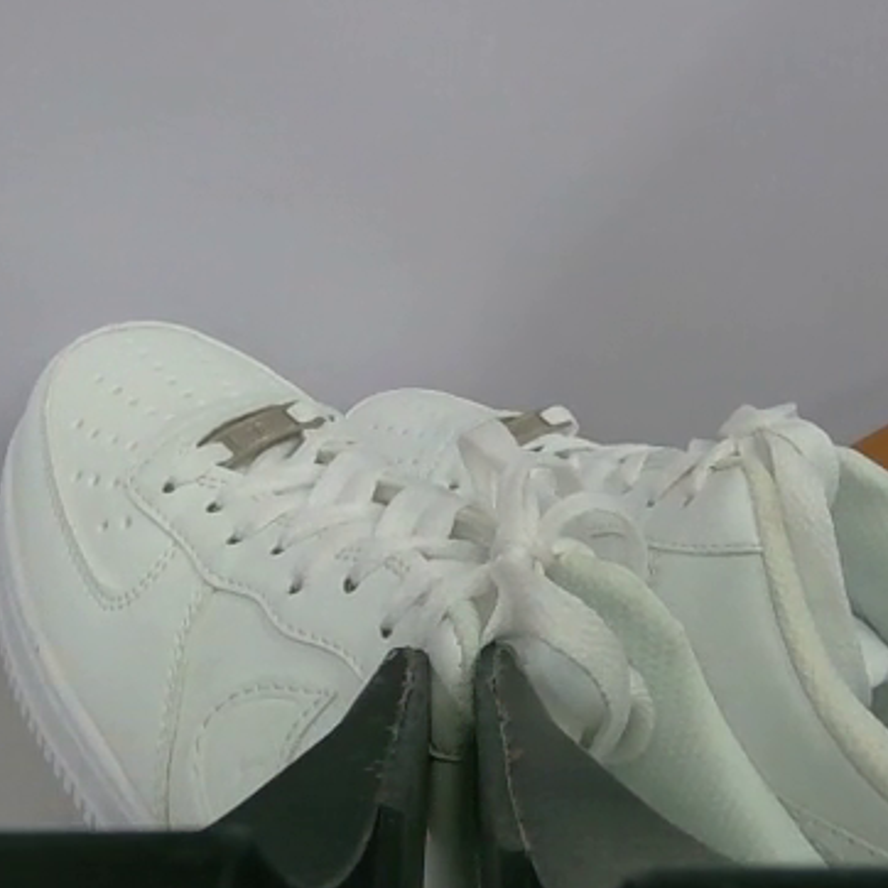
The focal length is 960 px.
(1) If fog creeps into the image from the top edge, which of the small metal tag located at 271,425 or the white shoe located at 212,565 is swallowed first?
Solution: the small metal tag
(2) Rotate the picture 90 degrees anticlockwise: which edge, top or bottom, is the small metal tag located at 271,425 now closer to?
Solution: bottom
